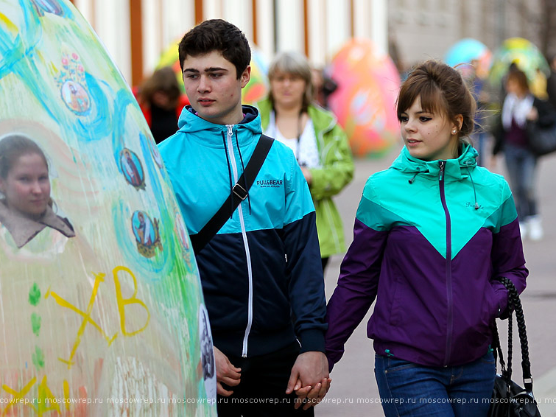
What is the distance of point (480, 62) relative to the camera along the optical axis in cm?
5198

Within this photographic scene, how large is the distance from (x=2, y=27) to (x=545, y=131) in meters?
17.4

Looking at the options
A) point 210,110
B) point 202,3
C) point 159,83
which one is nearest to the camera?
point 210,110

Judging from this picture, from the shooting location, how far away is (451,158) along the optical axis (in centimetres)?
638

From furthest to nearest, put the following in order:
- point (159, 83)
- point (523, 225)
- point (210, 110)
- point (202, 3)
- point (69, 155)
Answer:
point (202, 3) → point (523, 225) → point (159, 83) → point (210, 110) → point (69, 155)

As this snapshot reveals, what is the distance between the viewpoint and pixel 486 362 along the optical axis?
20.3 ft

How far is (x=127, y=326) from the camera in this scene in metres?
4.44

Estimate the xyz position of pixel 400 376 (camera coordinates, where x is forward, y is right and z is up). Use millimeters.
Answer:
(6090, 360, -492)

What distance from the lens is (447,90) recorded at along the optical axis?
20.9 ft

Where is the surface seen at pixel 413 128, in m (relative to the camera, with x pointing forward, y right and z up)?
(6.32, 0.41, 0.24)

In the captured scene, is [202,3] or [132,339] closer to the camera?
[132,339]

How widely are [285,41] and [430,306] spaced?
4801 centimetres

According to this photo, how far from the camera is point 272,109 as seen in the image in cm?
1115

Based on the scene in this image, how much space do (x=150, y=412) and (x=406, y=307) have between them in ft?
5.49

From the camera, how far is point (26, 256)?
4155 mm

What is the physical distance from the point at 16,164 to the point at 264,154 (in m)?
1.83

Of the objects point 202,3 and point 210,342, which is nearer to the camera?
point 210,342

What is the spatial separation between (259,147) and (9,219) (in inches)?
75.8

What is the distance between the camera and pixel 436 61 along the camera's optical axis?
663cm

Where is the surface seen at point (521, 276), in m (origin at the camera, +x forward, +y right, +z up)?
(6.47, 0.75, -0.21)

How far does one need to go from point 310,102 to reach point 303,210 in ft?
16.6

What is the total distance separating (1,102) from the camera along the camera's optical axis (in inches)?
168
